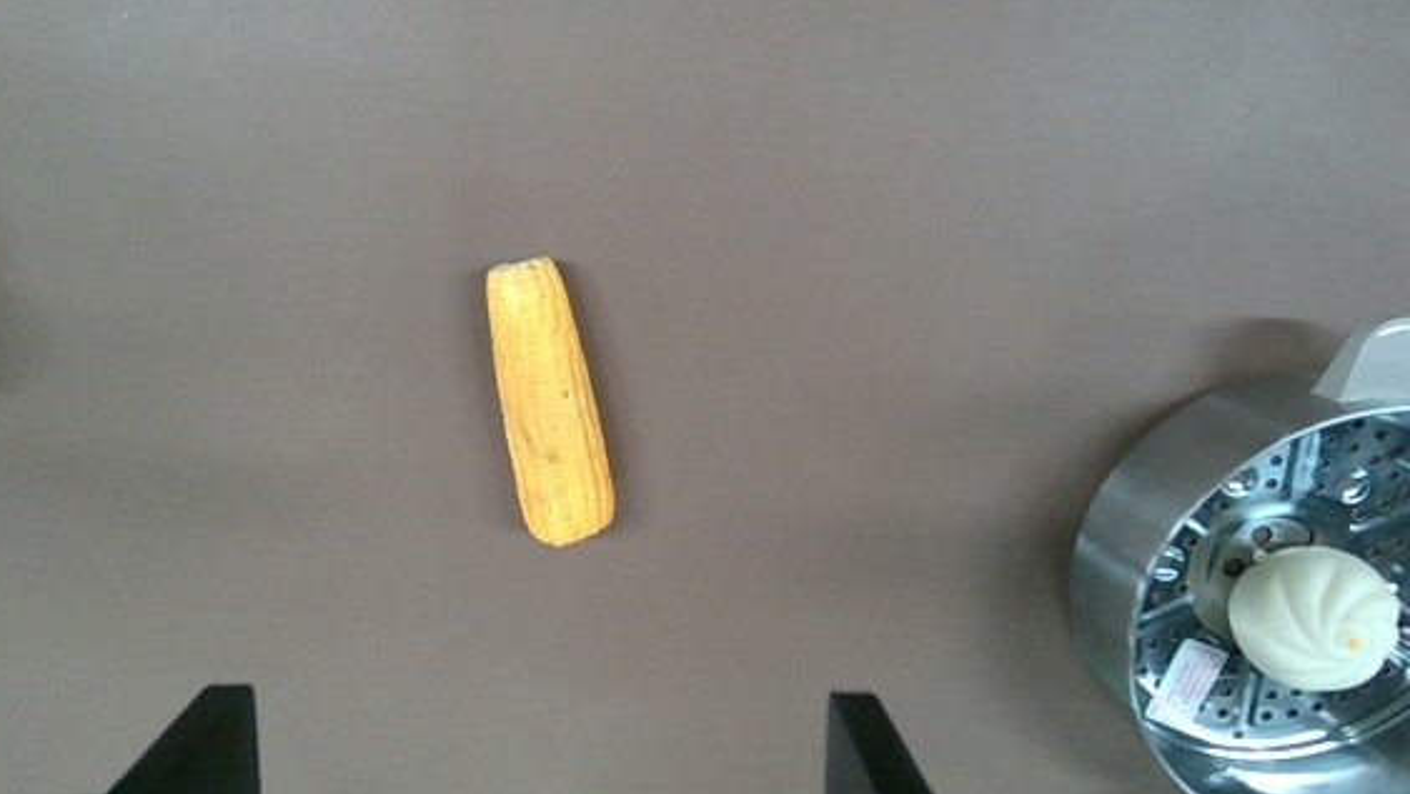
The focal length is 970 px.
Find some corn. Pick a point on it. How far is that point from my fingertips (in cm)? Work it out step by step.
Where the fingertips would meet: pixel (551, 715), depth ≈ 16.4 cm
Corn: pixel (544, 384), depth ≈ 49.9 cm
Forward = object depth - fingertip depth = 49.9 - 16.4 = 33.5 cm
Right of the fingertips ≈ -2.5 cm
Down from the fingertips ≈ -4.8 cm
Distance = sqrt(forward^2 + right^2 + down^2) = sqrt(33.5^2 + (-2.5)^2 + (-4.8)^2) = 33.9 cm
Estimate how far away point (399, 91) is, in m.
0.51
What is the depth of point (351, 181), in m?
0.53
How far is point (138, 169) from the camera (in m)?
0.53
